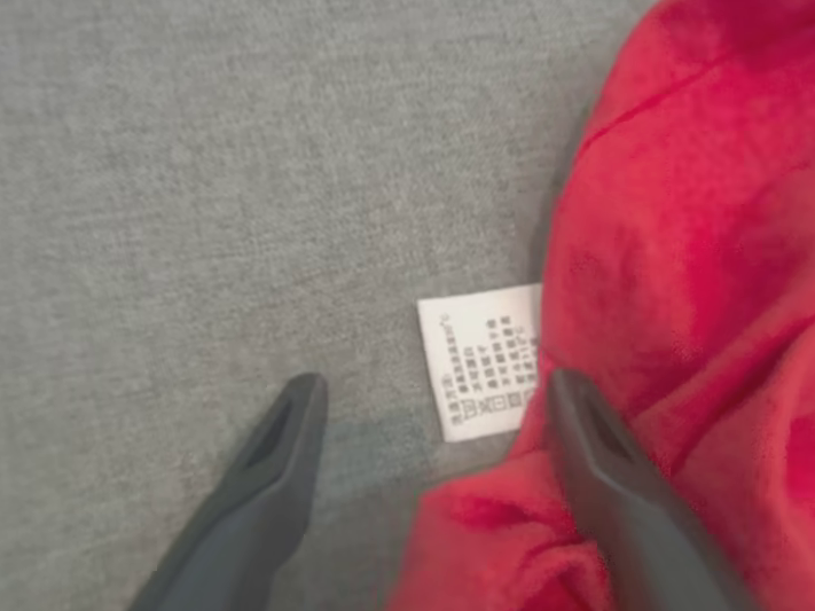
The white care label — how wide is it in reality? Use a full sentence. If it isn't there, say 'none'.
The white care label is approximately 2.1 centimeters in width.
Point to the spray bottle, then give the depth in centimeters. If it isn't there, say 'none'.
none
